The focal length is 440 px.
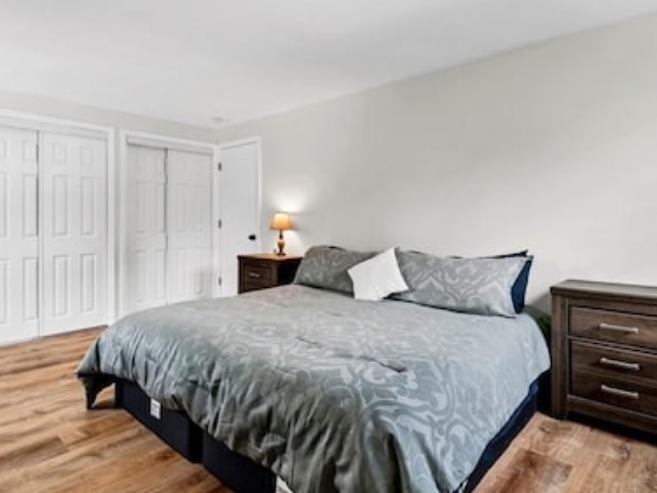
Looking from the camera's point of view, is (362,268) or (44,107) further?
(44,107)

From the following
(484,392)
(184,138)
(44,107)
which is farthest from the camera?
(184,138)

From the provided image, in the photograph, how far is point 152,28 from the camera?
2518mm

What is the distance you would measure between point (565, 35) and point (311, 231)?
2.49 meters

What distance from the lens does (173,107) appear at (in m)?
4.22

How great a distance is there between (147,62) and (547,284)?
308 centimetres

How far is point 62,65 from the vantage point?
3.03 meters

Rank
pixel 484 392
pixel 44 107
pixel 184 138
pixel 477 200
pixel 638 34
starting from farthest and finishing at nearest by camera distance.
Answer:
pixel 184 138 → pixel 44 107 → pixel 477 200 → pixel 638 34 → pixel 484 392

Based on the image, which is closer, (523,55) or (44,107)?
(523,55)

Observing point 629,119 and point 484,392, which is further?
point 629,119

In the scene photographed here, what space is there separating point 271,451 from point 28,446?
54.3 inches

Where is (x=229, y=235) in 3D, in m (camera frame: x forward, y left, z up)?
(5.14, 1.18, 0.14)

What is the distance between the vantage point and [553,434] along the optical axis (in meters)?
2.37

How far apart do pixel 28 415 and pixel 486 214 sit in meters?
3.09

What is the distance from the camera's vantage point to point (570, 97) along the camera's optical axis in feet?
9.11

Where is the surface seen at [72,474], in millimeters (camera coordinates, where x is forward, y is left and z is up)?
(1868, 1114, -985)

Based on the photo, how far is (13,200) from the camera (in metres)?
3.69

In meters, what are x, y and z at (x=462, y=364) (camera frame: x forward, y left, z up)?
(1.76, -0.51, -0.46)

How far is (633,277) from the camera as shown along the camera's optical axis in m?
2.61

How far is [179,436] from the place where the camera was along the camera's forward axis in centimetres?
206

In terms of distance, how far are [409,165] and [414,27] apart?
1.15 metres

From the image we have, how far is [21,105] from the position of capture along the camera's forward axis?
364 centimetres

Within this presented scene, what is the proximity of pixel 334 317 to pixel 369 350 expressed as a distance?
618mm
